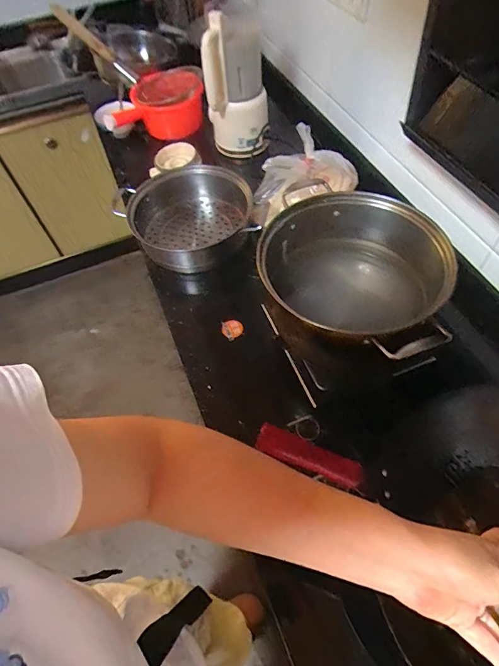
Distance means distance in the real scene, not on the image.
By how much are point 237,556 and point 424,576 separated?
1.077 m

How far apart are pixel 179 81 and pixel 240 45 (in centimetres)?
27.0

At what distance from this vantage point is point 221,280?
934mm

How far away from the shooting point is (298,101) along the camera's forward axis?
1066mm

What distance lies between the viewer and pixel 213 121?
3.458 ft

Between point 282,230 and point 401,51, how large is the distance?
0.580 meters

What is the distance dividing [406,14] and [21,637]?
1.076 metres

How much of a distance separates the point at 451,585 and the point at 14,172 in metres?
1.756

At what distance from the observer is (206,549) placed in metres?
1.280

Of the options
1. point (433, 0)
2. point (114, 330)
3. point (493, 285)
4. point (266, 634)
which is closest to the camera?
point (433, 0)

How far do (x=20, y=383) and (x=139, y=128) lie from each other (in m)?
1.097

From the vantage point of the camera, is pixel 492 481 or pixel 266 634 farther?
pixel 266 634

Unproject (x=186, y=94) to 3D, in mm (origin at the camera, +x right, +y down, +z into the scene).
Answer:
(-171, -641, 1081)

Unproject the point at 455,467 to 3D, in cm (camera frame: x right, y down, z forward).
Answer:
(26.8, 17.5, 52.3)

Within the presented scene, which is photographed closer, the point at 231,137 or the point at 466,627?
the point at 466,627

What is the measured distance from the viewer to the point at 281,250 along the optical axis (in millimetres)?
679

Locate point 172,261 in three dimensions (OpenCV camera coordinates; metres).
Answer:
(-0.161, -0.150, 0.843)

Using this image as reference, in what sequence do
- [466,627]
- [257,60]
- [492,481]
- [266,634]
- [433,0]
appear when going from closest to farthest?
1. [466,627]
2. [492,481]
3. [433,0]
4. [257,60]
5. [266,634]

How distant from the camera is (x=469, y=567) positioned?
0.951ft

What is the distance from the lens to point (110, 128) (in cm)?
108.5

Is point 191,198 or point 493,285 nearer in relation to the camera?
point 493,285

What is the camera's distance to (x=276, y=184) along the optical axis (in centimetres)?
87.8

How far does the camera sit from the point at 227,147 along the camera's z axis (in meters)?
1.042
